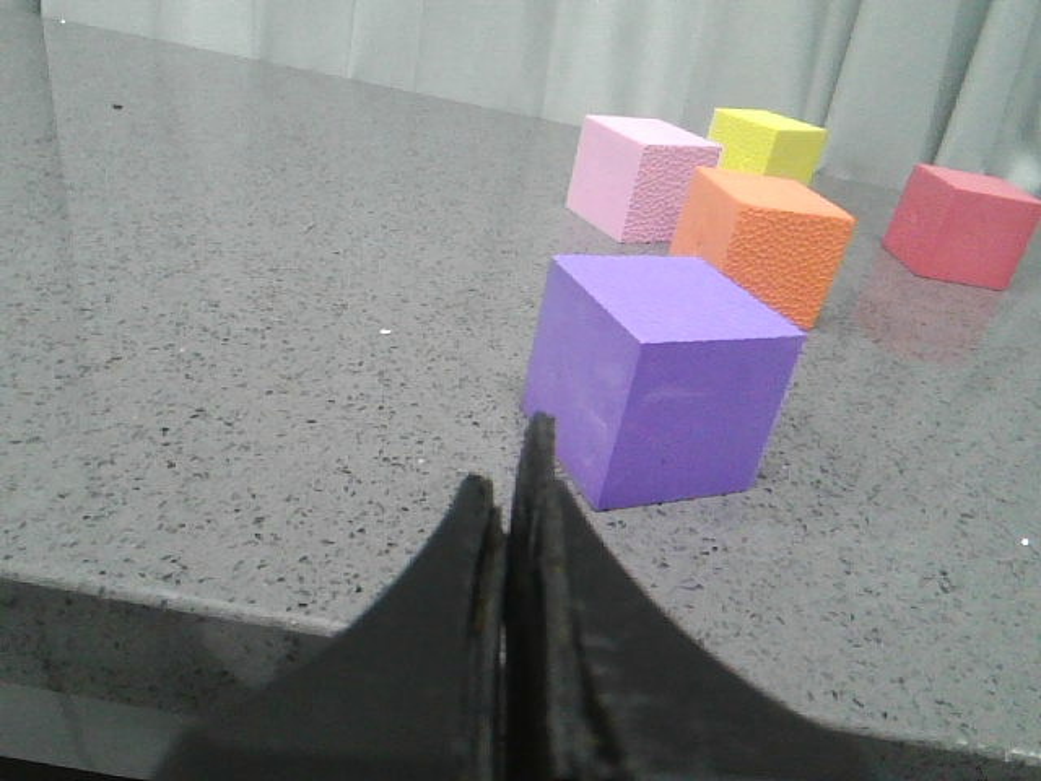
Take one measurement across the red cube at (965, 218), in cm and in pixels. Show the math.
Actual span: about 7.6 cm
Opposite edges: (940, 278), (984, 175)
Span in pixels = sqrt((984 - 940)^2 + (278 - 175)^2) = 112 px
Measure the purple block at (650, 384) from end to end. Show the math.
Actual span: about 8.3 cm
Opposite edges: (530, 359), (778, 411)
Span in pixels = sqrt((778 - 530)^2 + (411 - 359)^2) = 253 px
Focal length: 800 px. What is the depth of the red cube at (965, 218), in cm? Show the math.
Distance from the camera = focal length * actual span / span in pixels = 800 * 7.6 / 112 = 54.3 cm
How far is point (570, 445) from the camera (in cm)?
25.5
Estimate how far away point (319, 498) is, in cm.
22.7
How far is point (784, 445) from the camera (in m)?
0.30
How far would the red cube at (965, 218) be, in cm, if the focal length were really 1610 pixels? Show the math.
Distance from the camera = focal length * actual span / span in pixels = 1610 * 7.6 / 112 = 109.2 cm
